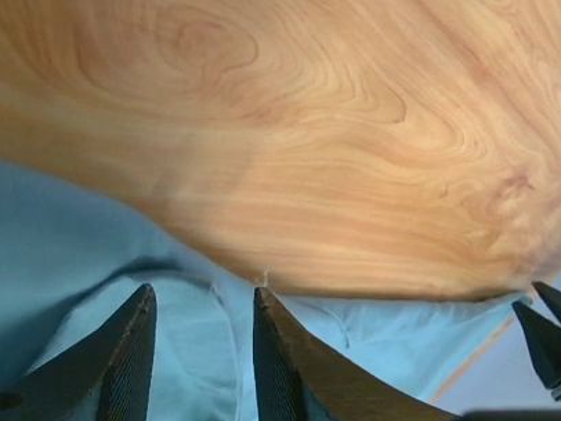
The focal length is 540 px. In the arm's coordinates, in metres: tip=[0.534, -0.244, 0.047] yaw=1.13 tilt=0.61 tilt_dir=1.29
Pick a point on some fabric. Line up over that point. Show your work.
Fabric: at (11, 261)
Going straight down, the gripper lands at: (160, 248)
Offset right in the picture ≈ -0.040 m
Offset up in the picture ≈ 0.020 m (measured parallel to the ground, though from here the point appears below the landing spot)
Picture right, in the arm's axes = (cos(yaw), sin(yaw)) = (cos(1.13), sin(1.13)) = (0.427, 0.904)
Picture up, in the arm's axes = (-sin(yaw), cos(yaw)) = (-0.904, 0.427)
Move = offset right × picture right + offset up × picture up = -0.040 × (0.427, 0.904) + 0.020 × (-0.904, 0.427) = (-0.035, -0.028) m
Target = tip + move = (0.534, -0.244) + (-0.035, -0.028) = (0.499, -0.272) m
Distance to move = √((-0.035)² + (-0.028)²) = 0.045 m
Lined up before moving (within 0.02 m)? 0.045 ≥ 0.02, so no
